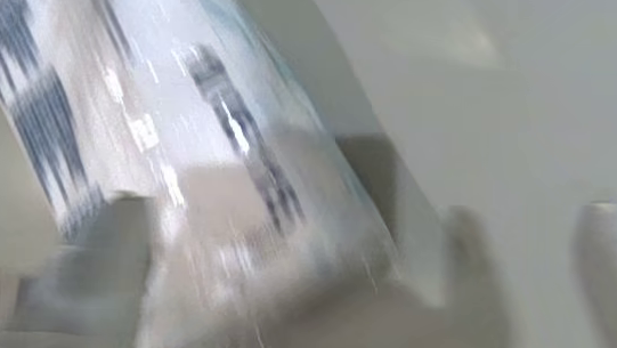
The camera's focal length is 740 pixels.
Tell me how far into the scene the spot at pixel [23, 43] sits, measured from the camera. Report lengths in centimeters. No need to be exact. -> Maybe 28 centimeters.
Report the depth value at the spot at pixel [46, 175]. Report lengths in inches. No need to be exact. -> Depth: 10 inches.
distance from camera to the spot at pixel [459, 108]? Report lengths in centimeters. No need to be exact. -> Depth: 26 centimeters.
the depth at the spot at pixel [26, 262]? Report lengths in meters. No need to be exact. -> The camera is 0.31 meters from the spot at pixel [26, 262].
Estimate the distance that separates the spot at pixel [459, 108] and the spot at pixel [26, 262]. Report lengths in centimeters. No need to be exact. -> About 18 centimeters apart.
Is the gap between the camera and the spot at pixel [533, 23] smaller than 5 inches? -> No
